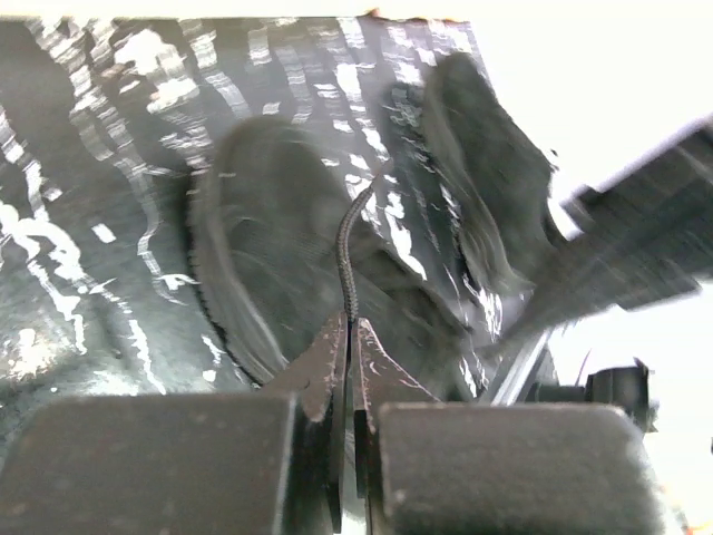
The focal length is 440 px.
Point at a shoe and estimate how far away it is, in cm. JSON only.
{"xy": [496, 172], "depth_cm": 45.1}
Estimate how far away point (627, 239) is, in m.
0.174
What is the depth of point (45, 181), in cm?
20.5
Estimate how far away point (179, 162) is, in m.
0.259
